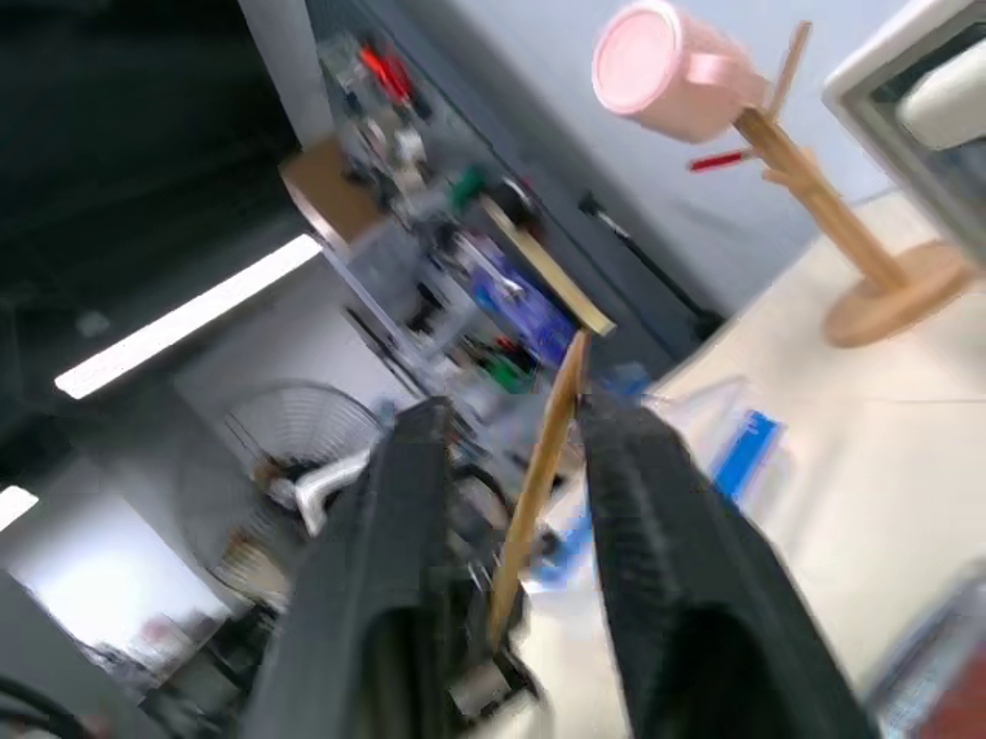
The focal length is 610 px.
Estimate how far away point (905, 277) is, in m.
0.510
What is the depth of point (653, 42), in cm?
43.2
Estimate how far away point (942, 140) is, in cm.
23.8
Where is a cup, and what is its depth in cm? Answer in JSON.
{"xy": [669, 73], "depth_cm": 43.1}
